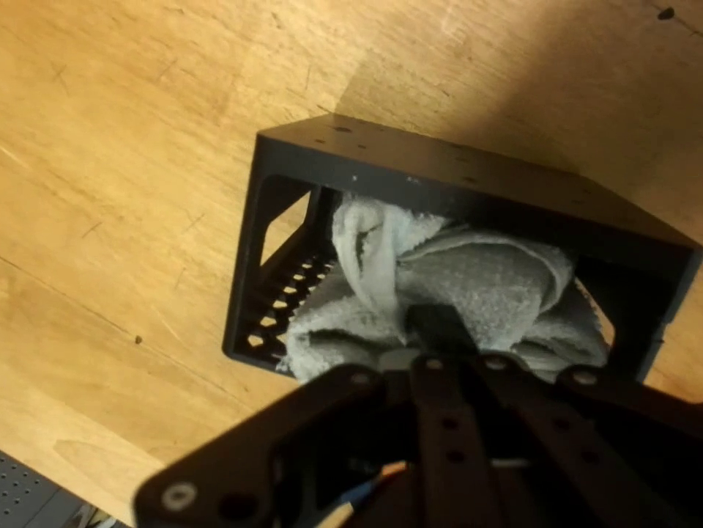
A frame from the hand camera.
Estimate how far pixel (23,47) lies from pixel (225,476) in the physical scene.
Estimated: 31.3cm.
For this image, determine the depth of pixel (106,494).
Around 39.5cm.
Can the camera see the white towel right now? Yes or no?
yes
